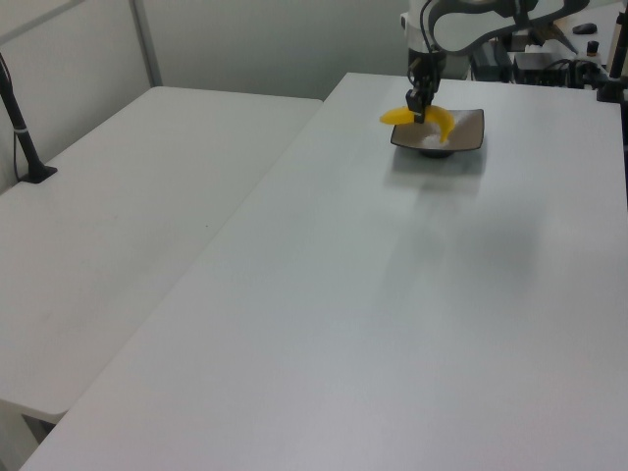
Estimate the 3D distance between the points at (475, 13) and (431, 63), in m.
0.21
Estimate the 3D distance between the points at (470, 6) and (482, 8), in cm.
2.0
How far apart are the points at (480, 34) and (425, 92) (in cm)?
26.5
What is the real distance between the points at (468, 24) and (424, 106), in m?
0.30
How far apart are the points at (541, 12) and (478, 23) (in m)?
0.10
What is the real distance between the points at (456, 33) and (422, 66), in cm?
19.2
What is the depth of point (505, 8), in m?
0.94
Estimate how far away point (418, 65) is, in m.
1.19
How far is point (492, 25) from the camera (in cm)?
96.7
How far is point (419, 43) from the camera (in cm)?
114.3
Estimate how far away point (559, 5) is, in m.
0.91
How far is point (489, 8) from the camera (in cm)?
95.3
